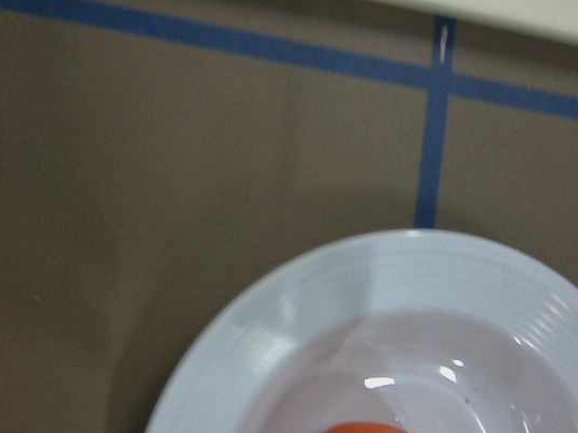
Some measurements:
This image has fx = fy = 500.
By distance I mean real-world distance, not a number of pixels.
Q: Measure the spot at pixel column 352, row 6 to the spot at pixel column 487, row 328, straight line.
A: 14.8 centimetres
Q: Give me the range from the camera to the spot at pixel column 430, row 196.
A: 22.5 centimetres
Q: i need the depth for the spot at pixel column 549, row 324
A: 19.6 centimetres
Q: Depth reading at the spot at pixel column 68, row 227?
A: 20.1 centimetres
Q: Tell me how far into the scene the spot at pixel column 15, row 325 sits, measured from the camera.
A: 19.7 centimetres
